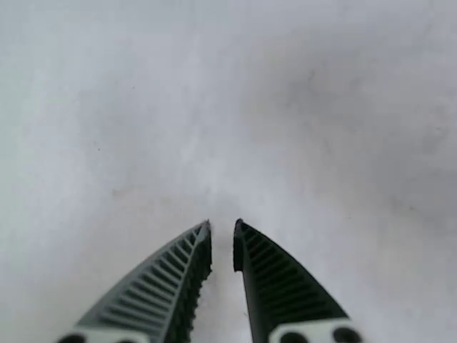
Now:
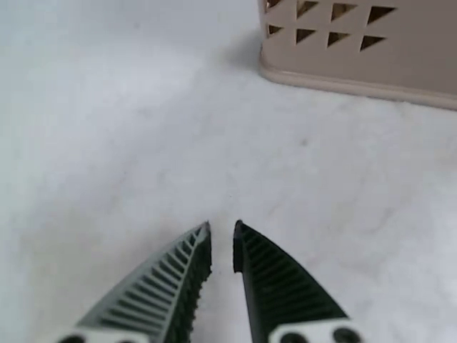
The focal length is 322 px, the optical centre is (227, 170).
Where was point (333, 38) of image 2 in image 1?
out of view
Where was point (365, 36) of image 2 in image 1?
out of view
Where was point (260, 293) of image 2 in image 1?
on the gripper
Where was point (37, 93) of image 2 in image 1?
out of view
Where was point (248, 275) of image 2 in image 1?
on the gripper
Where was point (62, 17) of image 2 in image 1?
out of view
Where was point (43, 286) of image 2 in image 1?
[199, 160]
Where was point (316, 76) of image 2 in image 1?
out of view
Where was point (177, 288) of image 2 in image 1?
on the gripper
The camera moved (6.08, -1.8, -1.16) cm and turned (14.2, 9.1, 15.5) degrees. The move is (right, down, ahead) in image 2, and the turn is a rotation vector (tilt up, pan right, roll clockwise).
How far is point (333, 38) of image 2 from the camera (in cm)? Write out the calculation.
Same point in image 1: out of view, so can't triangulate
Estimated depth ≈ 15.7 cm
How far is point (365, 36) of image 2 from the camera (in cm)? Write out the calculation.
Same point in image 1: out of view, so can't triangulate
Estimated depth ≈ 15.0 cm
